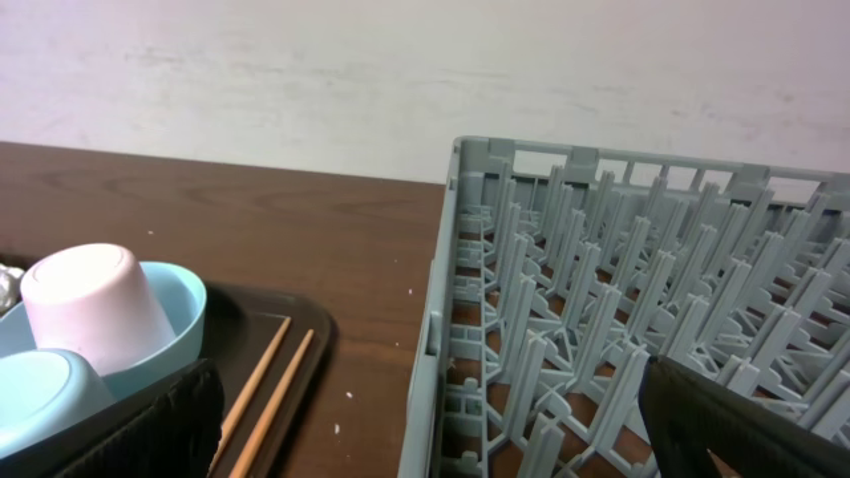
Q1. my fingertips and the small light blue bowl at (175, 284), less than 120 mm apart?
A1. no

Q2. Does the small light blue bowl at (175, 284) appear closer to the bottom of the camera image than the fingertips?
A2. no

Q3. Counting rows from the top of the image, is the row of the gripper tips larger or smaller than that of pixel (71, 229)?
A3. larger

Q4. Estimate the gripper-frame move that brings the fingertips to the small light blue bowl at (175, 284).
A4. 179 mm left, then 90 mm down, then 196 mm forward

